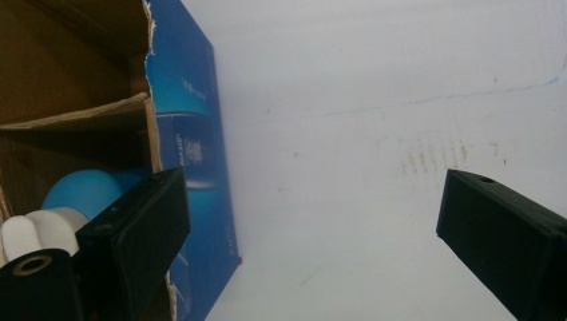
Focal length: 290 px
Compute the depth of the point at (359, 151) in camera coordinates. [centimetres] 31 cm
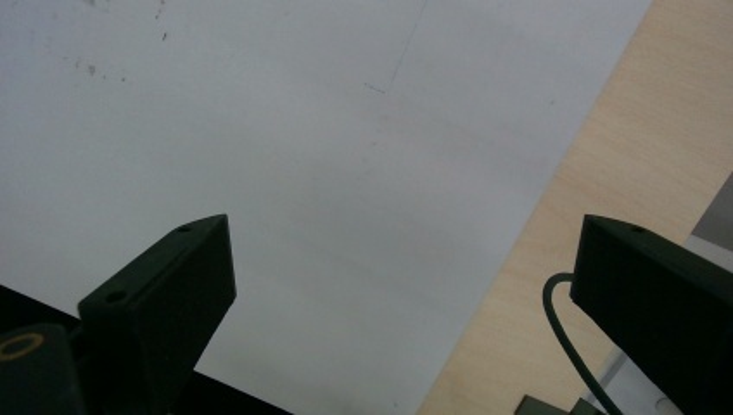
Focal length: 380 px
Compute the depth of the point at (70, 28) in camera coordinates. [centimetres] 28 cm
